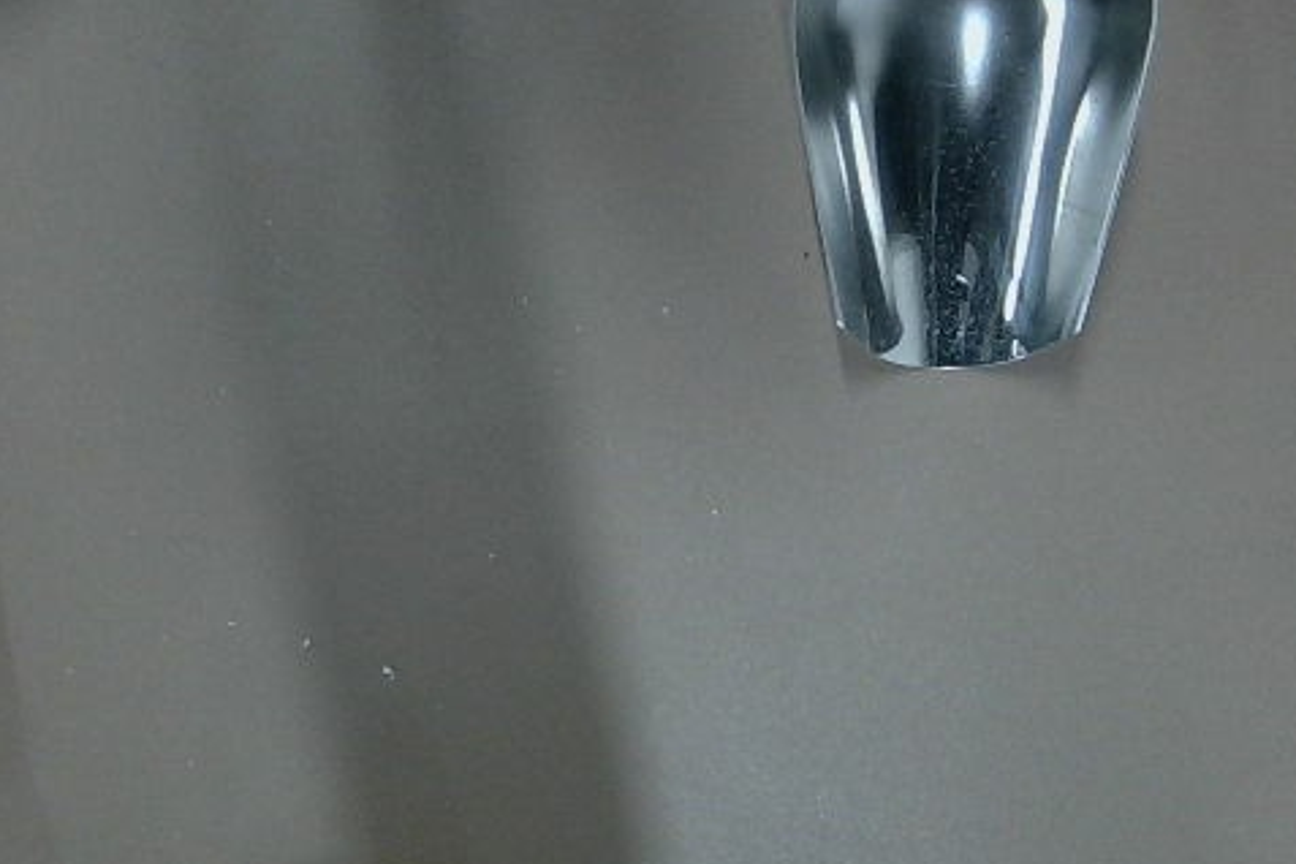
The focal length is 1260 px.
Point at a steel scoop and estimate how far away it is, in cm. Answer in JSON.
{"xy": [982, 91], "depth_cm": 34.5}
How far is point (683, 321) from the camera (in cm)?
38.0
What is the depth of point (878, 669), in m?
0.38
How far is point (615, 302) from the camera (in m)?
0.38
